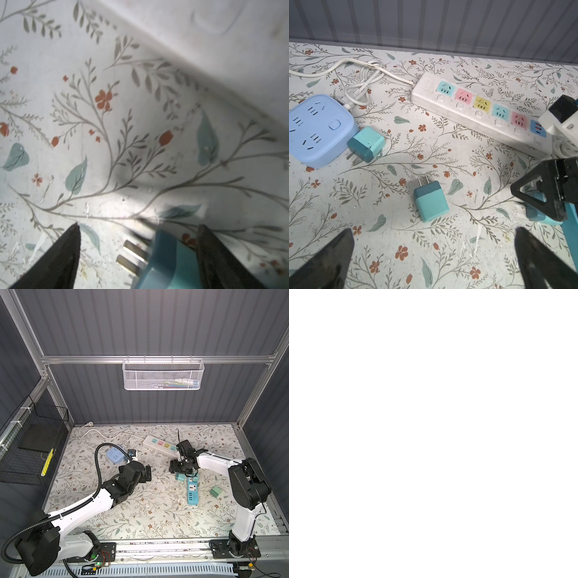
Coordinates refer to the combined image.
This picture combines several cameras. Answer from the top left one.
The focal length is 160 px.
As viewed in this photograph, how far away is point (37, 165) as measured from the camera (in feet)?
0.428

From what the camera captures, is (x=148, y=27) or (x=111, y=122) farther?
(x=111, y=122)

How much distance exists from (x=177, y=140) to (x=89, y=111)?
63 millimetres

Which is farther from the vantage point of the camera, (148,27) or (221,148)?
(221,148)

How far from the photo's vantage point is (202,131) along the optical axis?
0.097 meters

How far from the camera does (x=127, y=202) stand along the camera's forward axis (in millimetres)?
116

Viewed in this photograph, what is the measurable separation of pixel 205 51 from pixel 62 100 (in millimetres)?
99

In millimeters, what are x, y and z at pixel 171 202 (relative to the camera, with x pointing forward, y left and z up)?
(108, -18, -36)

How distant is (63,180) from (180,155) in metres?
0.092

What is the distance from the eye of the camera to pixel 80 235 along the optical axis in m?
0.093

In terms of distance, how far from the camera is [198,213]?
4.15 inches

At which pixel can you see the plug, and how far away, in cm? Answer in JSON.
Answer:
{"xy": [165, 260], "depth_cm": 9.1}

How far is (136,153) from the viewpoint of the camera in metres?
0.109

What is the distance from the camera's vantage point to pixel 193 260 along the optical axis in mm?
100

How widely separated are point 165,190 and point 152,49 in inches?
3.26

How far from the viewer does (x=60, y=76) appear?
0.113 meters

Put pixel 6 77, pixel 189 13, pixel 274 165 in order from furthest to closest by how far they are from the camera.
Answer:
pixel 6 77, pixel 274 165, pixel 189 13

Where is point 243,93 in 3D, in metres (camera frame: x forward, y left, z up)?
(0.064, -0.038, 0.018)
